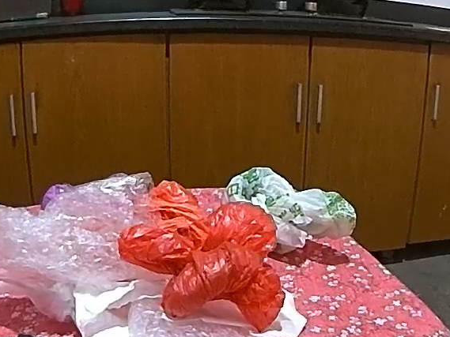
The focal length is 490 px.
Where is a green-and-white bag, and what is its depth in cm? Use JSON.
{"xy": [294, 204], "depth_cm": 54.7}
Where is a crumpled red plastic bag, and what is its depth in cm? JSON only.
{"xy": [207, 255], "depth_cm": 37.6}
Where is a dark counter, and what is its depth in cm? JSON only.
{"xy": [255, 24], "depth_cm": 121.9}
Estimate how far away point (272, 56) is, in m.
1.270
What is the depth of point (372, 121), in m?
1.398
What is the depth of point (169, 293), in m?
0.377
